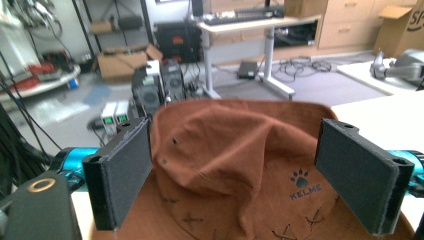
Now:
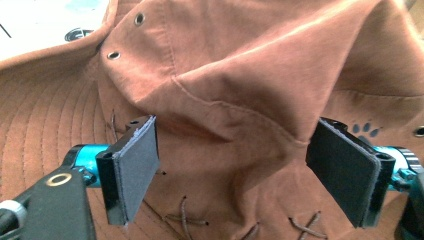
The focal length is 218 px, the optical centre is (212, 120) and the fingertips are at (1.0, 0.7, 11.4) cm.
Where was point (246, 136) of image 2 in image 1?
[236, 191]
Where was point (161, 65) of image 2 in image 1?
[189, 162]
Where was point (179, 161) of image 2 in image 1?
[209, 211]
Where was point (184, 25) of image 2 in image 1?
[197, 141]
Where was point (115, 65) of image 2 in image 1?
[167, 167]
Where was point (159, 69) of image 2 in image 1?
[189, 165]
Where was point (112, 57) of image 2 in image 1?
[164, 163]
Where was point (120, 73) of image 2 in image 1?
[171, 171]
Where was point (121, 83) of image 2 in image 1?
[174, 177]
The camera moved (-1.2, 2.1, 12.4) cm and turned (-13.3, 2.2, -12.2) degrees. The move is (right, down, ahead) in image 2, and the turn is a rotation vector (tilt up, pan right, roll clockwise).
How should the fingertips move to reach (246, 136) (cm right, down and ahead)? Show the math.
In image 1: (236, 191)
Lens distortion: small
Corrected for the turn = (236, 191) rotated by (13.3, -2.2, 12.2) degrees = (217, 141)
Disparity in x = 217 - 246 = -29 px
Pixels from centre = 217 - 212 = 5 px
Depth = (focal length · move right - pixels from centre · move ahead) / disparity = (218 · (-1.2) - 5 · 12.4) / (-29) = (-261.6 - 62) / (-29) = -323.6 / (-29) = 11.2 cm
Right of the camera = (x - centre x) · depth / focal length = (246 - 212) · 11.2 / 218 = 1.7 cm
Down from the camera = (y - centre y) · depth / focal length = (136 - 120) · 11.2 / 218 = 0.8 cm
Offset = (right, down, depth) - fingertips = (1.7, 0.8, 11.2) - (1.0, 0.7, 11.4) = (0.7, 0.1, -0.2) cm
Between the fingers? yes
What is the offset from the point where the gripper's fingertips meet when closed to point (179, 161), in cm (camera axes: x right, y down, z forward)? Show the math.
In image 1: (209, 211)
Lens distortion: small
Corrected for the turn = (209, 211) rotated by (13.3, -2.2, 12.2) degrees = (188, 153)
Disparity in x = 188 - 179 = 9 px, too small to triangulate
Depth by eye ≈ 10.7 cm
Right of the camera = (x - centre x) · depth / focal length = (179 - 212) · 10.7 / 218 = -1.6 cm
Down from the camera = (y - centre y) · depth / focal length = (161 - 120) · 10.7 / 218 = 2.0 cm
Offset = (right, down, depth) - fingertips = (-1.6, 2.0, 10.7) - (1.0, 0.7, 11.4) = (-2.6, 1.3, -0.7) cm
Between the fingers? maybe
